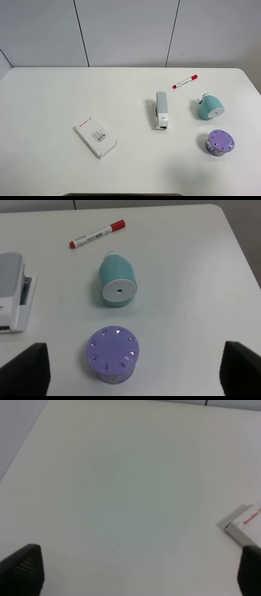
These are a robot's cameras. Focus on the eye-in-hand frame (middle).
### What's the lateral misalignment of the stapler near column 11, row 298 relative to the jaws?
19.2cm to the left.

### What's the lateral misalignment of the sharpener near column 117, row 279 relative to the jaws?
2.2cm to the left.

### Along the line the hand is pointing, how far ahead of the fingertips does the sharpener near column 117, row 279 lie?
About 26.9cm.

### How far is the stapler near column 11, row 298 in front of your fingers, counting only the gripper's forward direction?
About 27.0cm.

